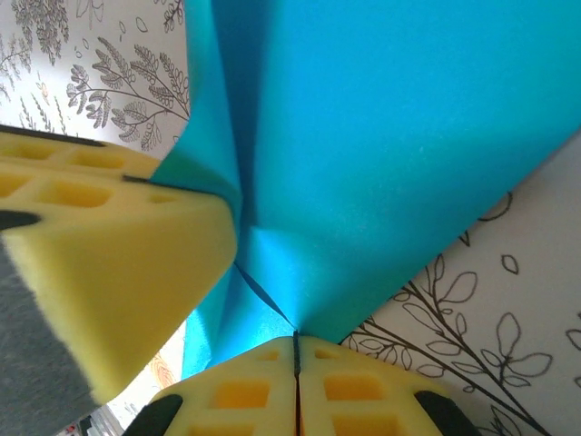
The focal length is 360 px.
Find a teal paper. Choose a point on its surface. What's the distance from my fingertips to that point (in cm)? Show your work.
Where the fingertips would meet: pixel (297, 352), depth ≈ 9.3 cm
Teal paper: pixel (386, 118), depth ≈ 6.0 cm
Forward = object depth - fingertip depth = 6.0 - 9.3 = -3.3 cm
Right of the fingertips ≈ 1.4 cm
Down from the fingertips ≈ -5.2 cm
Total distance = √(forward² + right² + down²) = √((-3.3)² + 1.4² + (-5.2)²) = 6.3 cm
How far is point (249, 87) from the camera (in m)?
0.077
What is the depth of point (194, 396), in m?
0.062
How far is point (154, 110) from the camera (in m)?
0.115
